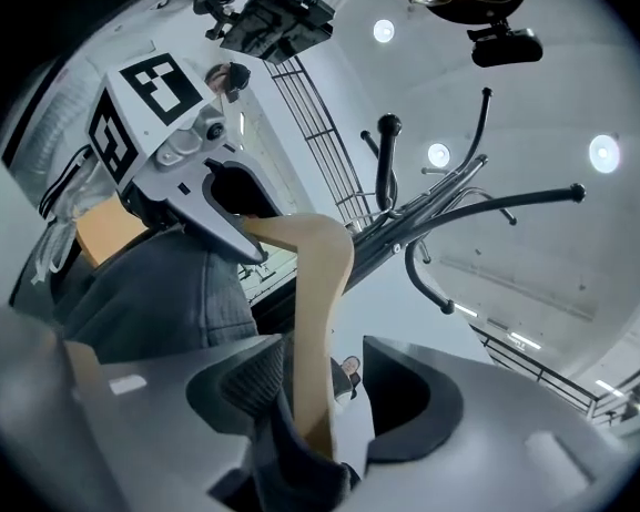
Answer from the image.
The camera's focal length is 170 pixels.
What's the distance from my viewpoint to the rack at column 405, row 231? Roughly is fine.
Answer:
About 20 centimeters
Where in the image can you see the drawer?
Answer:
I'd need a view that shows the drawer, and this one doesn't.
